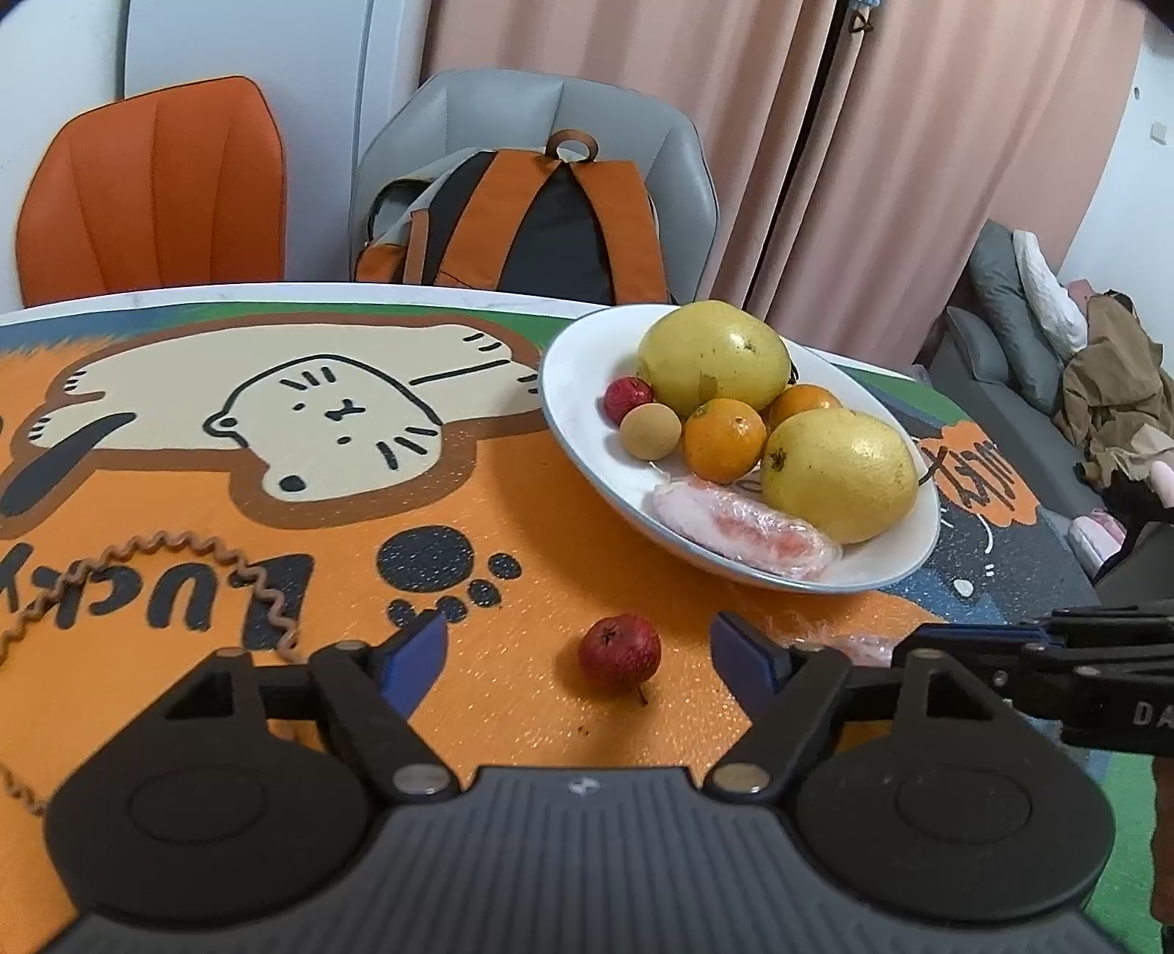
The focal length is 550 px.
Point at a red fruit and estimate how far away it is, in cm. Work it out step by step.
Location: (618, 649)
Endpoints: (580, 640), (658, 667)
Apparent size = √((658 - 580)² + (667 - 640)²) = 83 px
Real size ≈ 2.7 cm
Depth = focal length × real size / apparent size = 550 × 2.7 / 83 = 17.9 cm
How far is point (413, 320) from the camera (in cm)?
32.4
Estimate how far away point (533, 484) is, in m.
0.240
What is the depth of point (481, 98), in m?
0.593
